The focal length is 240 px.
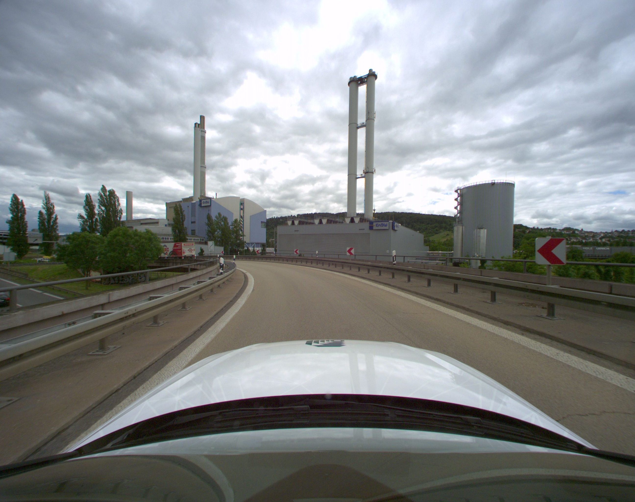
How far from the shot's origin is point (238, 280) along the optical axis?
12909mm

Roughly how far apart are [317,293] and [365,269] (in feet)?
25.7

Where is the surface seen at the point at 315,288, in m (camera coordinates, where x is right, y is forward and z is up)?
(-0.25, 9.74, -1.56)

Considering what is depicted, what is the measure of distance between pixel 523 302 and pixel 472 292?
4.78ft

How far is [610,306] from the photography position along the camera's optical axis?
11.1ft

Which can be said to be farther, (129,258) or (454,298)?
(129,258)

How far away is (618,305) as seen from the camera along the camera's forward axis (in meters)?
3.33

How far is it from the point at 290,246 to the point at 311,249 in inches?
305

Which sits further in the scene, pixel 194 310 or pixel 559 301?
pixel 194 310

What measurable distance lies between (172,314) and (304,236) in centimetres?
6539

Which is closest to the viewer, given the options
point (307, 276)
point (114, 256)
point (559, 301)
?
point (559, 301)

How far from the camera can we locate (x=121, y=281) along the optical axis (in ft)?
170

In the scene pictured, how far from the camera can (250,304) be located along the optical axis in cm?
704

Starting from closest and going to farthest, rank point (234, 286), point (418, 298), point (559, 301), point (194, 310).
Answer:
point (559, 301), point (194, 310), point (418, 298), point (234, 286)

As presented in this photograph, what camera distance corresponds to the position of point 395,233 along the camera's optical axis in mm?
61532

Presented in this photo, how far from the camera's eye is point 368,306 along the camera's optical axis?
20.5ft

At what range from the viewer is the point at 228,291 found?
30.7 feet

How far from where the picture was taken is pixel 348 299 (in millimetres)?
7119

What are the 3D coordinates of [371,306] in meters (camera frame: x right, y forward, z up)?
(1.29, 6.17, -1.45)

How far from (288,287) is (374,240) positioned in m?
52.2

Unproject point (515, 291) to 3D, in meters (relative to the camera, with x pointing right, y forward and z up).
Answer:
(3.98, 4.89, -0.85)

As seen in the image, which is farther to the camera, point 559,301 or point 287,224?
point 287,224

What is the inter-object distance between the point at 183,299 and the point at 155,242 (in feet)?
122
